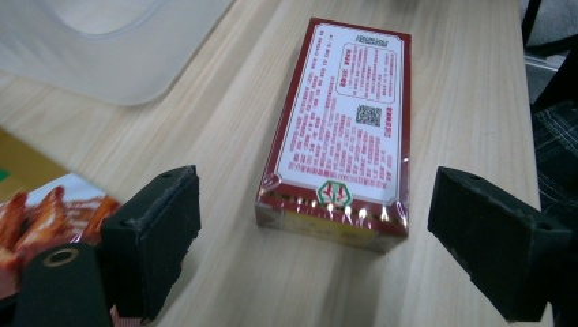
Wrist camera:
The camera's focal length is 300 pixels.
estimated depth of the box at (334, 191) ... 115 millimetres
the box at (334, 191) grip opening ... 56 millimetres
